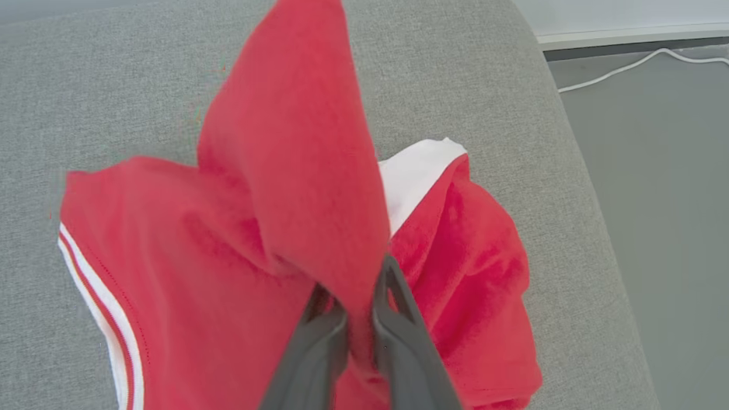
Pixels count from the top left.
Along the viewing direction, how far away is the spot at pixel x=483, y=248 (centimetres)? 20.5
I'm trying to tell which is farther from the camera, the spot at pixel x=153, y=46 or the spot at pixel x=487, y=276. spot at pixel x=153, y=46
How much distance separates the camera from the spot at pixel x=22, y=177 (centimetres)? 22.9
Now determine: the spot at pixel x=27, y=219 or the spot at pixel x=136, y=78, which is farther from the camera? spot at pixel x=136, y=78
Need depth of the spot at pixel x=692, y=242 from the camera. Report lengths in centimetres. 61.5
